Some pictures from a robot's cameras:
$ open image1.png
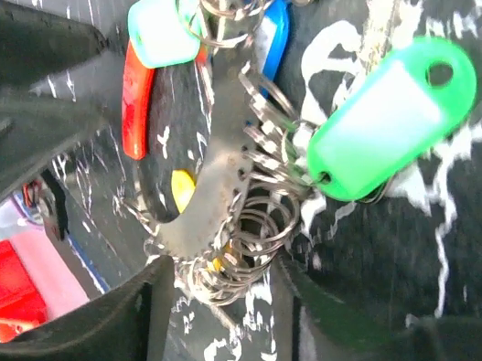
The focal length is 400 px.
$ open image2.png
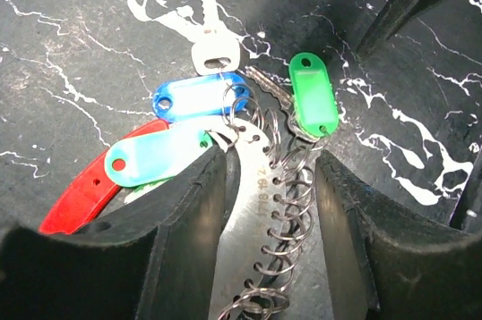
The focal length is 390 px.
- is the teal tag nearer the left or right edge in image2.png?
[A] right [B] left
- [B] left
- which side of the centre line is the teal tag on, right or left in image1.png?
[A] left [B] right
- [A] left
